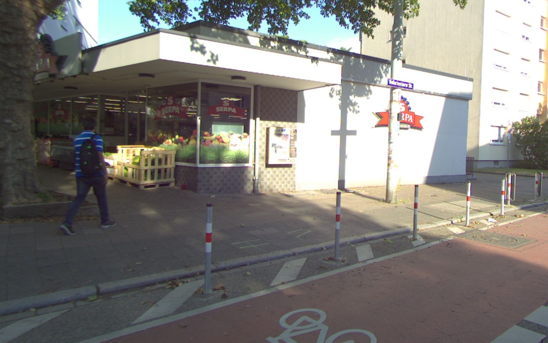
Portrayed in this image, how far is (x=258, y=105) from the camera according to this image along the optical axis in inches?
407

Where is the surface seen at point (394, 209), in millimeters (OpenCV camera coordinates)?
(2908, 874, 8839)

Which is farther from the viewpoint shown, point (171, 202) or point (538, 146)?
point (538, 146)

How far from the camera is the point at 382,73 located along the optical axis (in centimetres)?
1270

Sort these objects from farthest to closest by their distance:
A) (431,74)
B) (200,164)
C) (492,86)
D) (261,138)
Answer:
(492,86) > (431,74) > (261,138) > (200,164)

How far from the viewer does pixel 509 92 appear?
88.8 feet

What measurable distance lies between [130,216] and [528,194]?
42.2 feet

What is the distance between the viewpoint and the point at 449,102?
14.8m

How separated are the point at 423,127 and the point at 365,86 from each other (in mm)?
3289

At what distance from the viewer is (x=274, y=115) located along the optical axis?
10.8 meters

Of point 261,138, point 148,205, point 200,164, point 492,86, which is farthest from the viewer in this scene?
point 492,86

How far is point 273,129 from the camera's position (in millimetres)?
10474

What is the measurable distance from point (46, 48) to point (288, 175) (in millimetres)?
7402

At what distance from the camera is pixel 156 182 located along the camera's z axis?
10005 millimetres

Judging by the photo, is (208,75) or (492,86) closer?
(208,75)

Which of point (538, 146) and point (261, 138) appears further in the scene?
point (538, 146)

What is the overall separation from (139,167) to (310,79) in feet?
15.8

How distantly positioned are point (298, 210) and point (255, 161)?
266 cm

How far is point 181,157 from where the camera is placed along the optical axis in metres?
10.3

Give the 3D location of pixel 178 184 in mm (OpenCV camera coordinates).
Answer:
(-2610, 343, 10435)

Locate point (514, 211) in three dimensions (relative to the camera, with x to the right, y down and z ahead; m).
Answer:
(6.38, 1.03, 9.43)

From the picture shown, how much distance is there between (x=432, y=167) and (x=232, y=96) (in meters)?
8.52

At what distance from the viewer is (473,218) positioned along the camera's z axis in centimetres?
841
